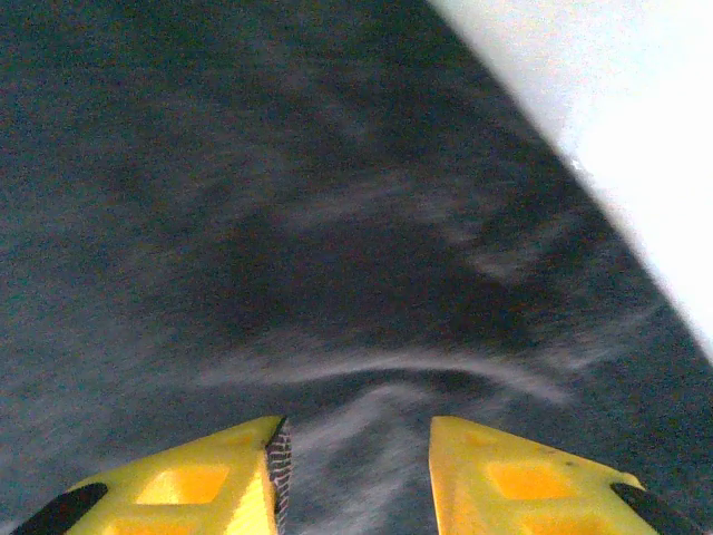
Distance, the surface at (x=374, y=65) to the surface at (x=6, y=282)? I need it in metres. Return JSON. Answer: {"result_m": 0.092}
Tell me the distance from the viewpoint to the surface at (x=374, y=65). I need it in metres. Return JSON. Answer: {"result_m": 0.065}
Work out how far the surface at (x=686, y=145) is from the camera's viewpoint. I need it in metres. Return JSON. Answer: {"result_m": 0.068}
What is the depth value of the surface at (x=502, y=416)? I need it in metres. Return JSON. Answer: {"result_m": 0.106}
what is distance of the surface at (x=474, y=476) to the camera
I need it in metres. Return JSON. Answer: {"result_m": 0.066}
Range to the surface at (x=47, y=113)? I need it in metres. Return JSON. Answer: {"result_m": 0.074}
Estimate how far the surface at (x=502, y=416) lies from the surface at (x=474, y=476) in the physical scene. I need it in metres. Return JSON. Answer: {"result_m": 0.044}
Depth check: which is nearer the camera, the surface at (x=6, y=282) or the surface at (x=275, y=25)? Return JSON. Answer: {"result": "surface at (x=275, y=25)"}
